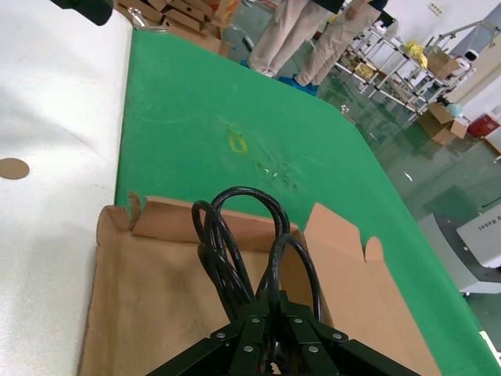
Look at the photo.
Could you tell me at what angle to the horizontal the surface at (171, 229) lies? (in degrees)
84°.
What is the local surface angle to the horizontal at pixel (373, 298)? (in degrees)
17°.
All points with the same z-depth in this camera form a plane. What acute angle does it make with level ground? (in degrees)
51°.
